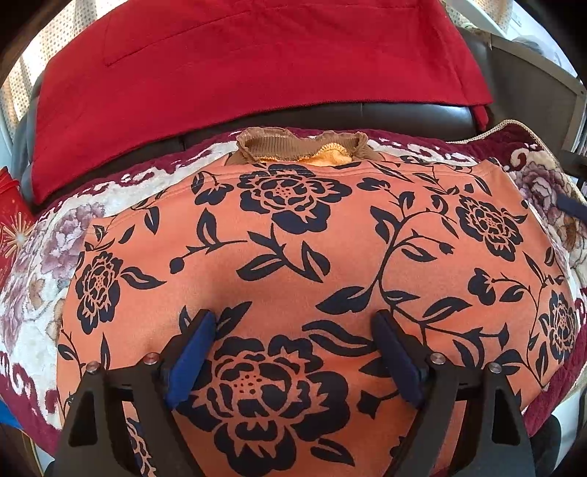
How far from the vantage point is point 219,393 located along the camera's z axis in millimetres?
88

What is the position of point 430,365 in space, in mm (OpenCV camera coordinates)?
(53, 44, 66)

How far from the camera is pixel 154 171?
0.279 metres

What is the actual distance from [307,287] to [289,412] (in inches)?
2.54

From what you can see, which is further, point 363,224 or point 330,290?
point 363,224

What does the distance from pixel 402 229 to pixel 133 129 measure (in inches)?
18.46

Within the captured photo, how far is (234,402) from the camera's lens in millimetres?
86

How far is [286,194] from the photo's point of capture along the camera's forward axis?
0.153 metres

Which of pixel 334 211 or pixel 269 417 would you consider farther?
pixel 334 211

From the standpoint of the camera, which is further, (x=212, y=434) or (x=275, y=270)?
(x=275, y=270)

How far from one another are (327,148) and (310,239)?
129mm

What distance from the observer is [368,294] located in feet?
0.373

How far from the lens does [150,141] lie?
32.2 centimetres

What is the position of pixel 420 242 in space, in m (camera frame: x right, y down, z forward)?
(0.083, -0.006, 0.129)

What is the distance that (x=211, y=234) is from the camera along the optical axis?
0.453 feet

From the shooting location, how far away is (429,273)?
11.6cm

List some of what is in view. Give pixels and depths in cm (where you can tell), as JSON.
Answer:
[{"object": "red cloth", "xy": [238, 73], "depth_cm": 29.4}, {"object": "plush blanket", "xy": [47, 257]}]

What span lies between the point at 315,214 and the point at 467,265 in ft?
0.362
